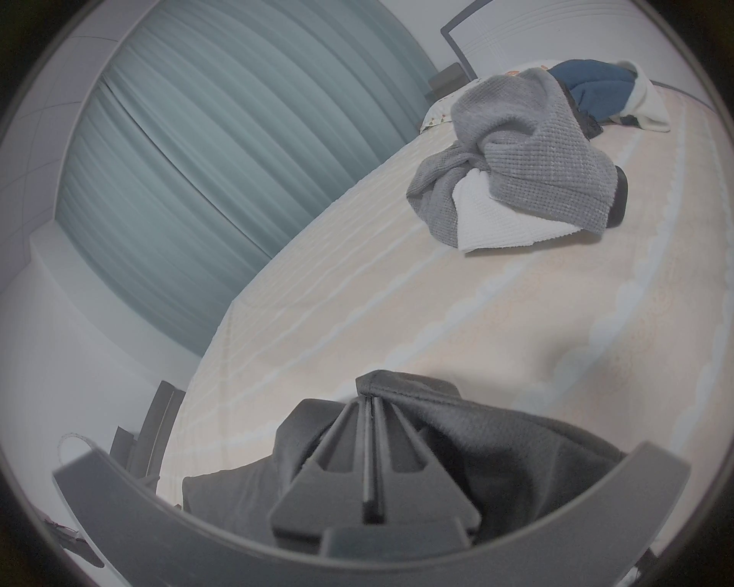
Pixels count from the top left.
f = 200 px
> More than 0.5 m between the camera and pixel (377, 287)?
No.
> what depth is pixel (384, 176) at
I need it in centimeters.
59.0
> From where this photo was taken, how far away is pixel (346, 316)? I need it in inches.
8.8
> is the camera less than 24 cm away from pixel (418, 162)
No.
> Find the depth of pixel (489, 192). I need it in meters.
0.125
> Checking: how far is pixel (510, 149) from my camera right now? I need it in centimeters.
9.1
